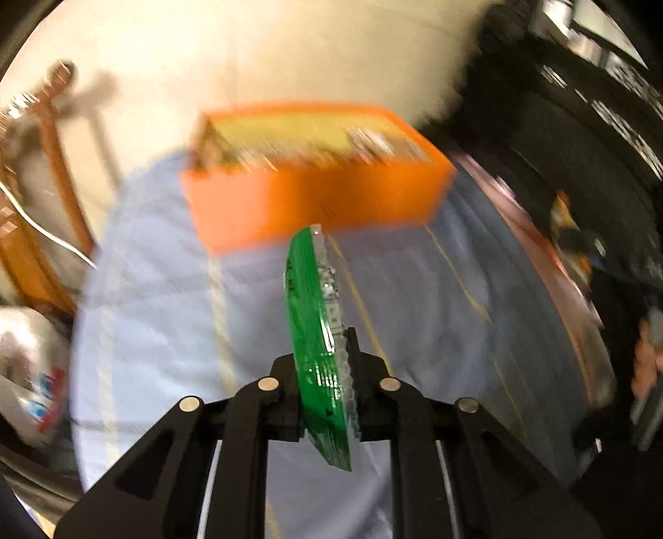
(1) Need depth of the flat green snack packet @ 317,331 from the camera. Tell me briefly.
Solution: Roughly 0.059m.
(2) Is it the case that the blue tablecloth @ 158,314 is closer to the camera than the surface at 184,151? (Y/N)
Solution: Y.
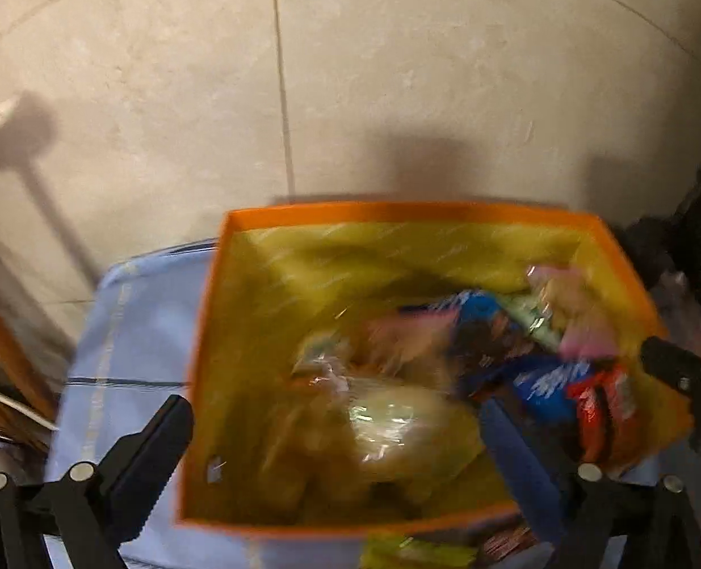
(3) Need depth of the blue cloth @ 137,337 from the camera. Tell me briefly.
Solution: Roughly 0.293m.
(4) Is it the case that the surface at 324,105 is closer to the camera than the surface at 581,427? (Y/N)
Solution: N.
